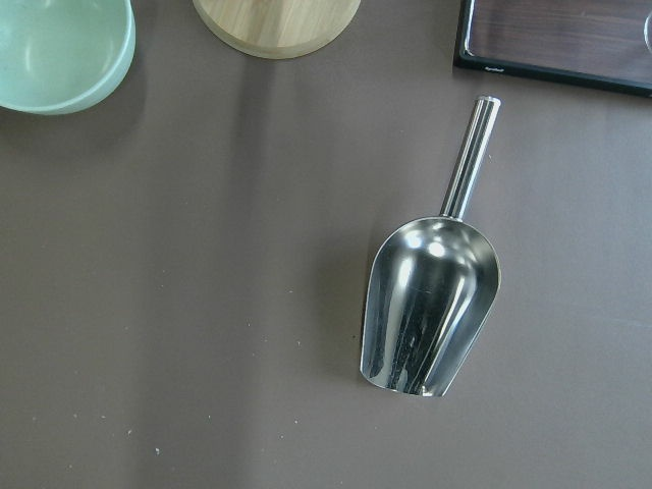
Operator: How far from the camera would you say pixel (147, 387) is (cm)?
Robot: around 38.2 cm
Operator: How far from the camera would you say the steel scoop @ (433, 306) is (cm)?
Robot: around 37.1 cm
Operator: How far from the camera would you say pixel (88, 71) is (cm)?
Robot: around 38.2 cm
